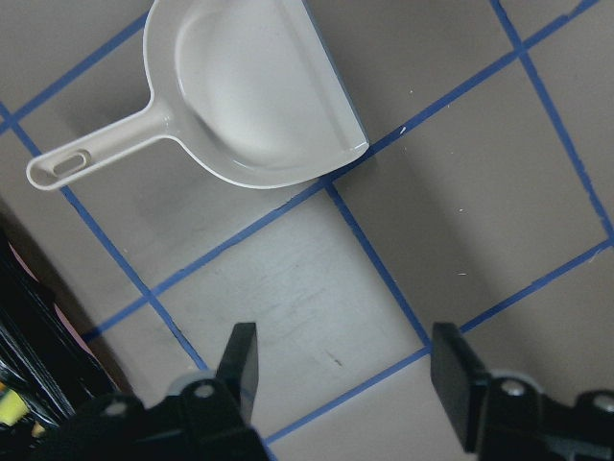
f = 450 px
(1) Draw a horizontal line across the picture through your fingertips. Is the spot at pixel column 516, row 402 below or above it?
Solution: Below
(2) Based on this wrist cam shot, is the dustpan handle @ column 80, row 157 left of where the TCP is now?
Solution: Yep
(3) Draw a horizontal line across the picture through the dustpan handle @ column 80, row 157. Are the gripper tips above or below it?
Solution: Below
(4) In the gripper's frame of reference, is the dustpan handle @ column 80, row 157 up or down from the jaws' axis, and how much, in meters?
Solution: Up 0.051 m
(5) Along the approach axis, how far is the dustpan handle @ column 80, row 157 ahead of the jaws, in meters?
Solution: About 0.245 m
